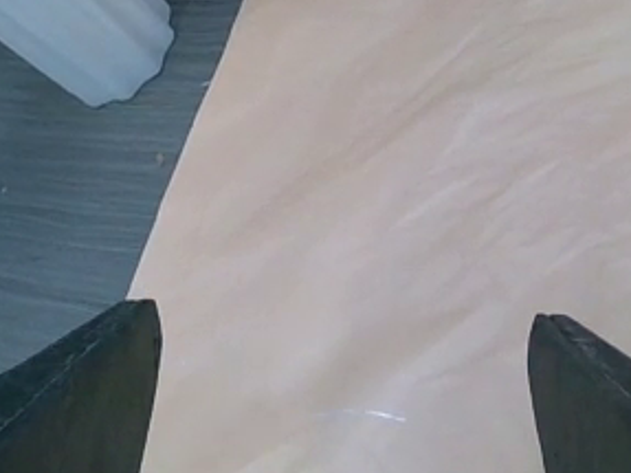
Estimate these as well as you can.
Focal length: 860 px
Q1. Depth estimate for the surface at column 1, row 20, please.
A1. About 0.456 m

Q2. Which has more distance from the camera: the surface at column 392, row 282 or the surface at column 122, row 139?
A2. The surface at column 122, row 139

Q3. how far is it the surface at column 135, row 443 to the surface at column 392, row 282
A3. About 0.262 m

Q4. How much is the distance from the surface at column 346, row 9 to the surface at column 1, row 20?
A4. About 0.182 m

